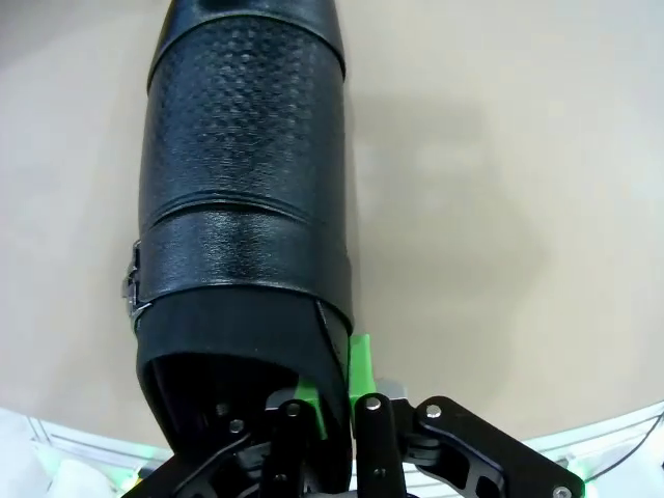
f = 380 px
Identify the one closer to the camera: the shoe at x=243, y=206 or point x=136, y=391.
The shoe at x=243, y=206
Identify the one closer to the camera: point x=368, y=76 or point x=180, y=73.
Point x=180, y=73
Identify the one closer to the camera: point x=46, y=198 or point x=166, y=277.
Point x=166, y=277
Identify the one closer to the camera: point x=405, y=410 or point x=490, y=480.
Point x=490, y=480
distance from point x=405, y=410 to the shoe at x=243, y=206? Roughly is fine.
About 0.08 m
